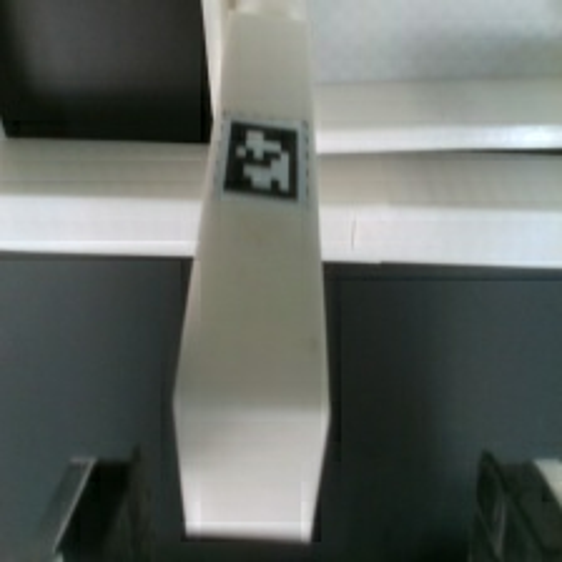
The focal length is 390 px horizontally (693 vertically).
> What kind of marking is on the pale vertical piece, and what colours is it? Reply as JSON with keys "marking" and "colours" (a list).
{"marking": "square fiducial-style tag with a blocky pattern", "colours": ["black", "white"]}
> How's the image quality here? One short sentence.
It's soft and low-res, with slightly blurry edges.
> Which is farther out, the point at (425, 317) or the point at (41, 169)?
The point at (425, 317).
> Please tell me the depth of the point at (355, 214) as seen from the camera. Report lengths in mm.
~198 mm.
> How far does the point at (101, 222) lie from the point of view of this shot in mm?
~200 mm.
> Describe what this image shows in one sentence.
A close view of a long, pale bar-like piece with a square tag on it, crossing pale horizontal strips in front of dark grey surfaces, with dark gripper parts at the bottom corners.
